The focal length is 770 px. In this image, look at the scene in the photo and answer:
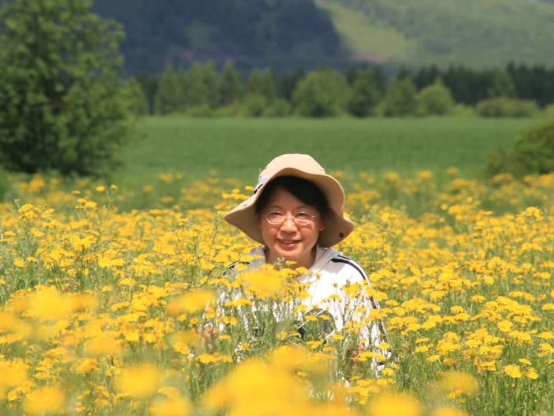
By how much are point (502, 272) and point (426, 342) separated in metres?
1.44

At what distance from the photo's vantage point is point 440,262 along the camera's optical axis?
6193mm

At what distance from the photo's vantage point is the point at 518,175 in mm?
22526

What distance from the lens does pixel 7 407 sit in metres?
2.22

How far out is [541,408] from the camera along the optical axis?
2857 millimetres

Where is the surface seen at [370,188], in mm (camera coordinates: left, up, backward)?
(-2019, 416, -16644)

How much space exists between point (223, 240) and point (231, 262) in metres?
1.14

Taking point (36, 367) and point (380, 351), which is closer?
point (36, 367)

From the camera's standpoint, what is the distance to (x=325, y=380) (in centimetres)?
225

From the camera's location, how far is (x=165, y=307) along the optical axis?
8.09ft

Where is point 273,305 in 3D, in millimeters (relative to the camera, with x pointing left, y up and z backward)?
(11, -346, -2754)

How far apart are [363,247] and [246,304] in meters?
2.45

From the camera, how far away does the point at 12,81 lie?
1632 centimetres

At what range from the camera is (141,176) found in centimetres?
2215

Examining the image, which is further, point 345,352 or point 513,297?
point 513,297

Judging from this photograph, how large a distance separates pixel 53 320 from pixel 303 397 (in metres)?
0.79

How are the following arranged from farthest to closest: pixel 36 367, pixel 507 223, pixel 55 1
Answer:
pixel 55 1, pixel 507 223, pixel 36 367

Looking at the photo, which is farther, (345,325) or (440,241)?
(440,241)

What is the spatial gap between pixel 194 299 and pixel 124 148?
17.9 metres

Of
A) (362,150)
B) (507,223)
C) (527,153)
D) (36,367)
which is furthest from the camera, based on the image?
(362,150)

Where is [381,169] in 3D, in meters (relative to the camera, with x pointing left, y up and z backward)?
(-4.71, 1.73, -34.94)

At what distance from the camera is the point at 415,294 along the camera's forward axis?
3989mm

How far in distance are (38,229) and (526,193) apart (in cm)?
1151
